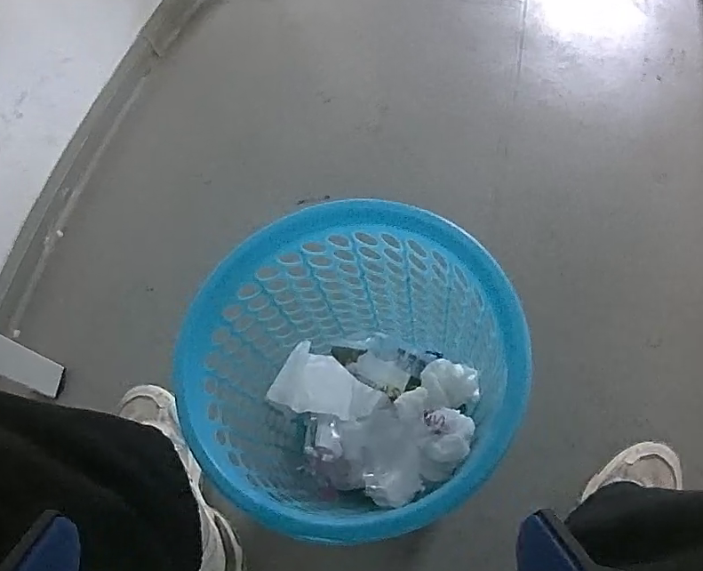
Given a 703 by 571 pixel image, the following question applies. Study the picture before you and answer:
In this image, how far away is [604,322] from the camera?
0.622 meters

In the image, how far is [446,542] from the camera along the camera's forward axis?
54.1cm

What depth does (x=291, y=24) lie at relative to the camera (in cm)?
100.6

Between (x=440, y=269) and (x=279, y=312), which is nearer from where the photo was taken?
(x=440, y=269)

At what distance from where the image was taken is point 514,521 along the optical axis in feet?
1.766

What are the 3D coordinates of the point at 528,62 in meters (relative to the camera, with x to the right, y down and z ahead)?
(0.303, -0.384, 0.843)

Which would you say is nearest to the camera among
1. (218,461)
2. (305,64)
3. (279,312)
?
(218,461)

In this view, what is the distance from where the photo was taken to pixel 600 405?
0.578 metres

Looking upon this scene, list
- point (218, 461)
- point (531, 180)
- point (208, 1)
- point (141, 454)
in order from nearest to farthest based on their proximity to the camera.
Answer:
point (218, 461), point (141, 454), point (531, 180), point (208, 1)

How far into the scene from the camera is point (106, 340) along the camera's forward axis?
29.42 inches

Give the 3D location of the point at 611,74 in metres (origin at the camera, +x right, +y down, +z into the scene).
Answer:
(0.442, -0.369, 0.804)

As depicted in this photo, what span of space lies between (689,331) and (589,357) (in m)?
0.146

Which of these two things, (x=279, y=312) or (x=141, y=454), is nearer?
(x=141, y=454)

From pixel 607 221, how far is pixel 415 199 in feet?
0.879

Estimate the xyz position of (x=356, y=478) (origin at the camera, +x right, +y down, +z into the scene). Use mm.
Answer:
(7, 182, 498)

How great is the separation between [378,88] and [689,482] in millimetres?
732

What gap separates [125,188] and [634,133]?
835 mm

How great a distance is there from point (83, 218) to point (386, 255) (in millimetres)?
632

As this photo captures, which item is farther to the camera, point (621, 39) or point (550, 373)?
point (621, 39)

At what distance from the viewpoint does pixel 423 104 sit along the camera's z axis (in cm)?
83.5

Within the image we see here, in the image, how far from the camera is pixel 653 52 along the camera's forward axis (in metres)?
0.814

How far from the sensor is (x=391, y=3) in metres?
0.983

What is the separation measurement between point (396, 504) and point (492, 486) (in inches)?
5.88
